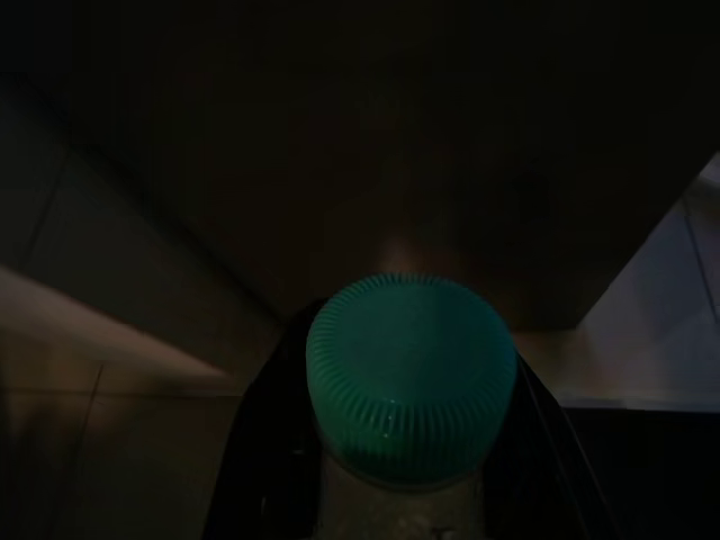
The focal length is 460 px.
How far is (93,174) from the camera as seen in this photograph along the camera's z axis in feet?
1.368

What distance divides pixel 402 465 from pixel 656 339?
91.7cm

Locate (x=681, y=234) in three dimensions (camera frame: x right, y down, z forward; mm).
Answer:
(614, -68, 875)

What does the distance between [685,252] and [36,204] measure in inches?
39.58

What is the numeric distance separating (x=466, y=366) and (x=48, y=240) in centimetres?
43.1

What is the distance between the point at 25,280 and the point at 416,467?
424mm

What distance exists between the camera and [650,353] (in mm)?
806

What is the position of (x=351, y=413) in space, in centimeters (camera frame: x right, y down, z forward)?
(-0.2, 2.0, 6.5)

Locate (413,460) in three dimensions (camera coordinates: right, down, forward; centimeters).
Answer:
(0.7, 2.6, 6.3)

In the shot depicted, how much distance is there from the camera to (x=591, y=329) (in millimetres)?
842

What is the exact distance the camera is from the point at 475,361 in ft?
0.224

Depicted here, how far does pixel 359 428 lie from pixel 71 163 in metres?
0.431

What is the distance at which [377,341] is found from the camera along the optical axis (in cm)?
7.1

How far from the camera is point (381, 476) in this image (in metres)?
0.066

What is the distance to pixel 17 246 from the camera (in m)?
0.365

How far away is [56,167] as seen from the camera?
384mm

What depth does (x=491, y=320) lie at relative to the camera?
0.244 feet
